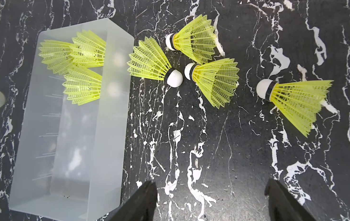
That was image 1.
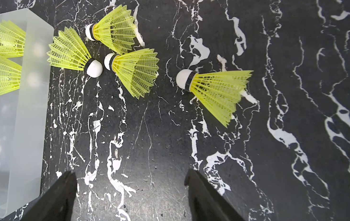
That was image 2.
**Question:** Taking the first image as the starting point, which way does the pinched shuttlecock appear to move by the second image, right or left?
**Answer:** Left.

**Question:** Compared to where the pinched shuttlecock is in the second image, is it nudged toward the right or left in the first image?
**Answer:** Right.

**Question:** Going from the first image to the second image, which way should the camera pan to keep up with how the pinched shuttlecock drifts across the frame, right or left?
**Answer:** Left.

